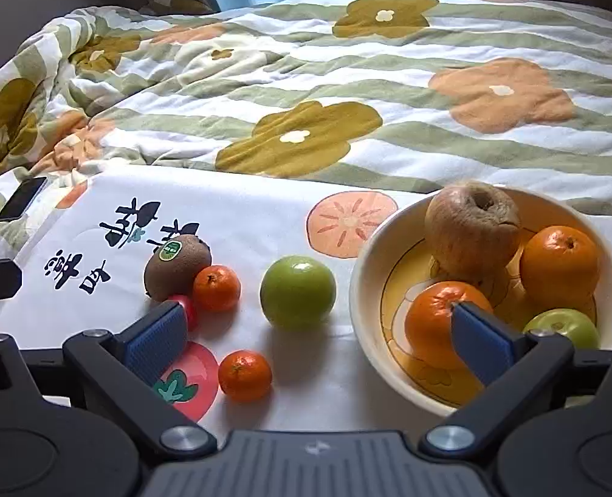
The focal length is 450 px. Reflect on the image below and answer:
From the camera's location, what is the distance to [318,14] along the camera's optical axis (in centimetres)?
117.1

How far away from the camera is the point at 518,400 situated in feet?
0.225

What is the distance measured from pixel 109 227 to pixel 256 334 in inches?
8.95

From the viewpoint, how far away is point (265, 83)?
3.257 ft

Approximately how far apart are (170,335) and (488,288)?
0.852ft

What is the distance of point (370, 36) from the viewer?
3.381 ft

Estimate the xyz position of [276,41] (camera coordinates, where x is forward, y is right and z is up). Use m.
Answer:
(1.113, -0.080, 0.546)

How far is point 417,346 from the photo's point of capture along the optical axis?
10.78 inches

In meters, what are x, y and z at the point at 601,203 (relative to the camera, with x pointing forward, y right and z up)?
(0.551, 0.427, 0.055)

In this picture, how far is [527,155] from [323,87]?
44.9 centimetres

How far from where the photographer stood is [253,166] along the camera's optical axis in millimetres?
769

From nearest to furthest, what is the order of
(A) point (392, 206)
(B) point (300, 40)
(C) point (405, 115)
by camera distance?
(A) point (392, 206) → (C) point (405, 115) → (B) point (300, 40)

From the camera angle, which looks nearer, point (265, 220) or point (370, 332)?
point (370, 332)

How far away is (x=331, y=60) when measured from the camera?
994 mm

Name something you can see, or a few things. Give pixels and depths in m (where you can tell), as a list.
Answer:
- bowl [370, 312]: 0.310 m
- wrinkled brown apple [472, 226]: 0.282 m
- small green apple [566, 325]

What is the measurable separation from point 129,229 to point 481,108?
2.080ft

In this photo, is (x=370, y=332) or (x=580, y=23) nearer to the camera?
(x=370, y=332)

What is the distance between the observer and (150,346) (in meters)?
0.109
